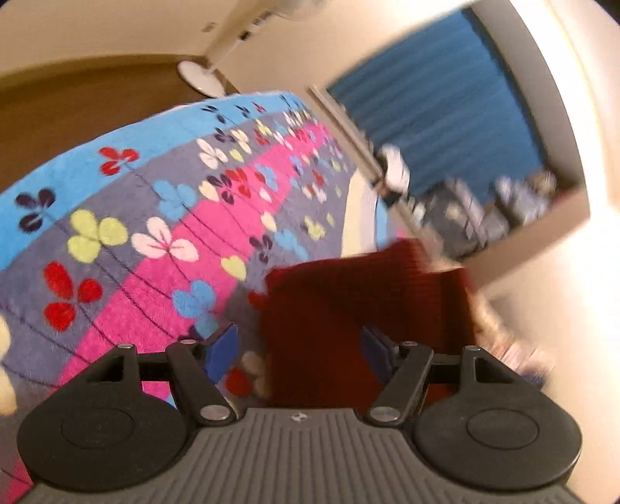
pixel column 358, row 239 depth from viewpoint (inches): 35
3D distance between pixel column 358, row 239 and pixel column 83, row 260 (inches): 31
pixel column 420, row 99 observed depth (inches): 83
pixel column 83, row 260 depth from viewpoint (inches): 8
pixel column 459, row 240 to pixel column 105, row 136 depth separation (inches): 75
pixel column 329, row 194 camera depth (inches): 35
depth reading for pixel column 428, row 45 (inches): 72
